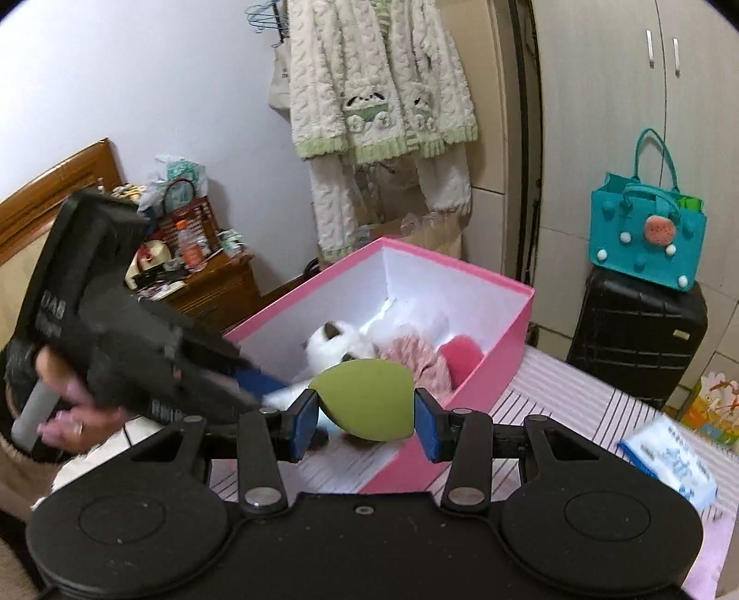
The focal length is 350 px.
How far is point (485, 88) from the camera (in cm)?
86.6
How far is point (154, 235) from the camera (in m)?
1.016
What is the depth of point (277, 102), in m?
1.150
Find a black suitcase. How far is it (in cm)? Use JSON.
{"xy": [640, 332], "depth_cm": 63.2}
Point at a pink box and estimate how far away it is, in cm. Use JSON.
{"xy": [483, 305], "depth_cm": 35.4}
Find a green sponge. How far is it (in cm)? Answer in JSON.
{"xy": [368, 394], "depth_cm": 14.9}
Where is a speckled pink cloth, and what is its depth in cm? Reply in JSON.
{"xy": [409, 351], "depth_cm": 34.7}
